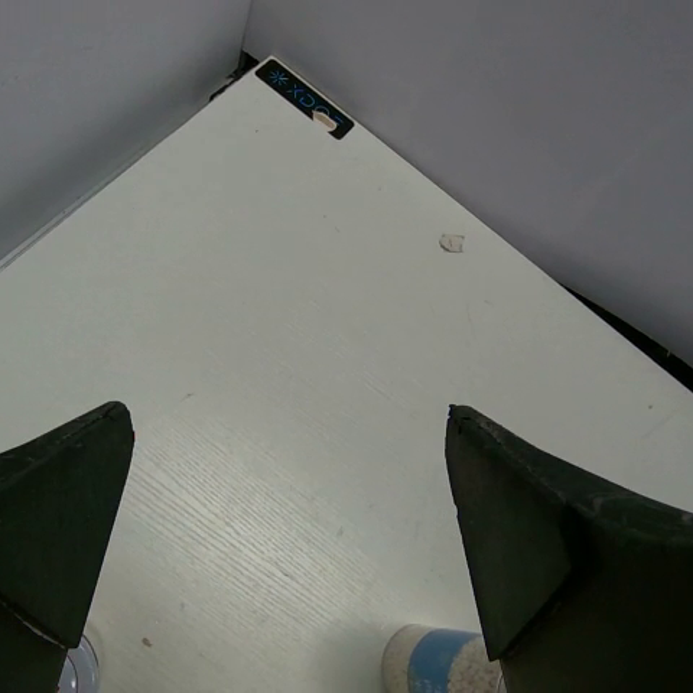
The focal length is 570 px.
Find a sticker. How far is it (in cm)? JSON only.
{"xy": [275, 72], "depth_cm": 57.8}
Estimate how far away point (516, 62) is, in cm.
47.5
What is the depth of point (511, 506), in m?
0.101
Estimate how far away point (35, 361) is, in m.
0.403
